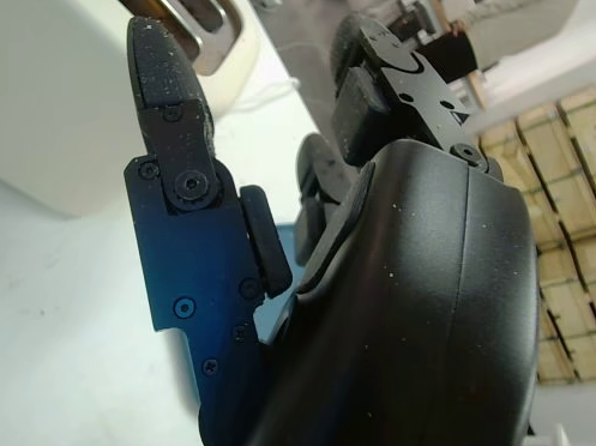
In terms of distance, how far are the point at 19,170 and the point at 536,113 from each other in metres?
3.43

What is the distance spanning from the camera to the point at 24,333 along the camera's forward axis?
0.21 meters

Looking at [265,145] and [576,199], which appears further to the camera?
[576,199]

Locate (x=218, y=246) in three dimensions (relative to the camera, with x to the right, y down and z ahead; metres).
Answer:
(-0.016, 0.005, 0.074)

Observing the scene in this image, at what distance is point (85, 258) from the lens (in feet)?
0.84

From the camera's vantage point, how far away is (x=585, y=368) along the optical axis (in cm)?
300.5

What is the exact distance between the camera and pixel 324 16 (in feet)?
7.98

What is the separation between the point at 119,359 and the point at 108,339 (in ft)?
0.05

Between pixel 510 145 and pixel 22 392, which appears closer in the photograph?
pixel 22 392

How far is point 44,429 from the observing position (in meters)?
0.21

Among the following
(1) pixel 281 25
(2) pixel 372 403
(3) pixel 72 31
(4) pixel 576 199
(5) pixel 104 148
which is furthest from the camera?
(4) pixel 576 199

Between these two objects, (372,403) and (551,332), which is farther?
(551,332)

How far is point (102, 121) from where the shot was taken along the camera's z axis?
0.576 feet

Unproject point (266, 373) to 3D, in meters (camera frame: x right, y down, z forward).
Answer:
(-0.006, 0.029, 0.069)

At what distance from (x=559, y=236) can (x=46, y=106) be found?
3612 millimetres

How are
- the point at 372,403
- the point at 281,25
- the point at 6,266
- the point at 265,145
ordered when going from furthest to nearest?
the point at 281,25 > the point at 265,145 > the point at 6,266 > the point at 372,403

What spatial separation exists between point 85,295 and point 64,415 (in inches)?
3.00

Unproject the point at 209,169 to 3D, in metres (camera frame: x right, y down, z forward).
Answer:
(-0.019, -0.012, 0.078)

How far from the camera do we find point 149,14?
0.551 ft

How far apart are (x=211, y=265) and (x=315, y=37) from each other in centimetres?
255.4

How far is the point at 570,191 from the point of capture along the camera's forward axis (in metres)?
2.88

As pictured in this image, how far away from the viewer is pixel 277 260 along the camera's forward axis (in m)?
0.08

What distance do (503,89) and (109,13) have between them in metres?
3.50
